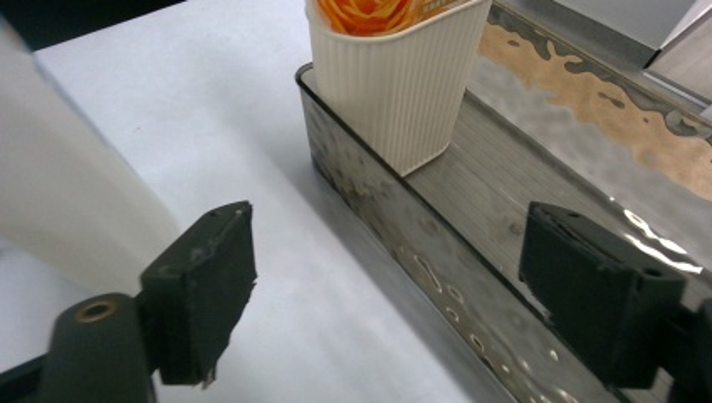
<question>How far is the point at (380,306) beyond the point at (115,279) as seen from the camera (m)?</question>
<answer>0.034m</answer>
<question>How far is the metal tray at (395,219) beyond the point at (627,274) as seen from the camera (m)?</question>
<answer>0.125m</answer>
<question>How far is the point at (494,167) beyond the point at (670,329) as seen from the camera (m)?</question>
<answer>0.201m</answer>
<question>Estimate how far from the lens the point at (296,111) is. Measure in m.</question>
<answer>0.295m</answer>
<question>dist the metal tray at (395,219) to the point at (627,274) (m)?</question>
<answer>0.128m</answer>
